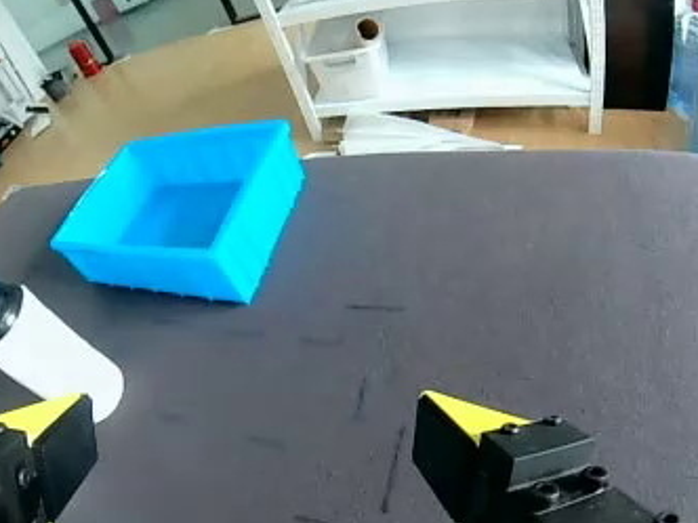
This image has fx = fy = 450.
Question: Okay, the point at (263, 70) versus the point at (221, 55): which one's closer to the camera?
A) the point at (221, 55)
B) the point at (263, 70)
Answer: B

Question: Say the depth of the point at (289, 330).
A) 1.22 m
B) 0.65 m
C) 0.18 m
D) 0.34 m
Answer: D

Question: the camera and the point at (7, 187) less than 1.2 m apart?
A) Yes
B) No
Answer: B

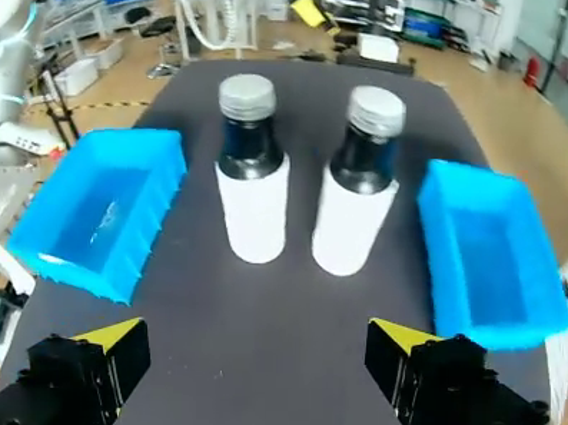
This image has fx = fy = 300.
Question: Okay, the point at (432, 116) versus the point at (56, 292): which one's closer to the camera?
A) the point at (56, 292)
B) the point at (432, 116)
Answer: A

Question: Say the depth of the point at (77, 83).
A) 3.22 m
B) 2.11 m
Answer: B

Question: the camera and the point at (233, 395) less than 0.2 m apart?
A) No
B) Yes
Answer: A

